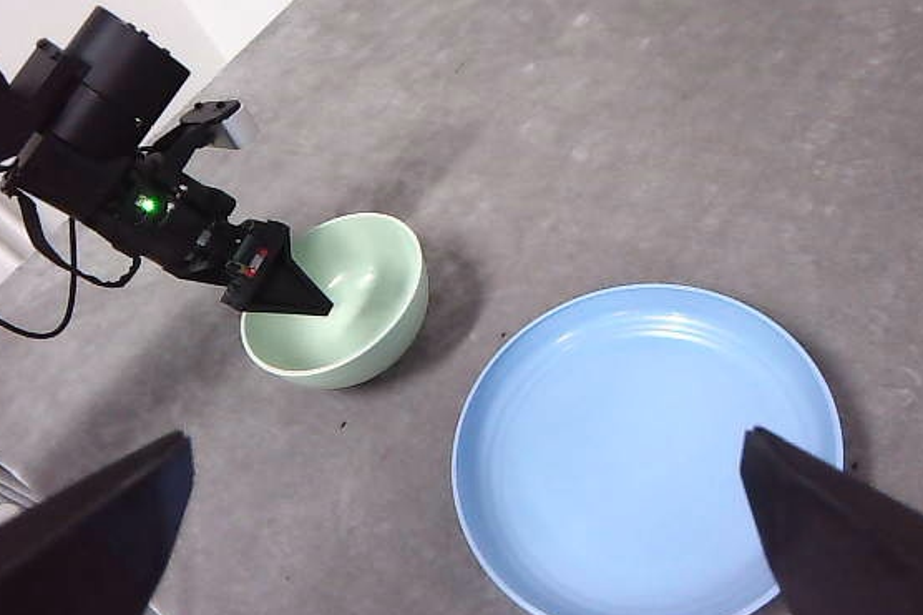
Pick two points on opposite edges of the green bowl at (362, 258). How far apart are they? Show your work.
Physical size ≈ 13.8 cm
Edge pixels: (292, 382), (397, 220)
Apparent size = √((397 - 292)² + (382 - 220)²) = 193 px
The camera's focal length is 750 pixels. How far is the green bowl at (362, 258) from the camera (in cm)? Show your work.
Depth = focal length · physical size / apparent size = 750 · 13.8 / 193 = 53.6 cm
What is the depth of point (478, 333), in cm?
49.9
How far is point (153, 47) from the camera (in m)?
0.410
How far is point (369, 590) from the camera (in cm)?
41.4
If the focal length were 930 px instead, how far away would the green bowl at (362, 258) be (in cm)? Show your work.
Depth = focal length · physical size / apparent size = 930 · 13.8 / 193 = 66.5 cm
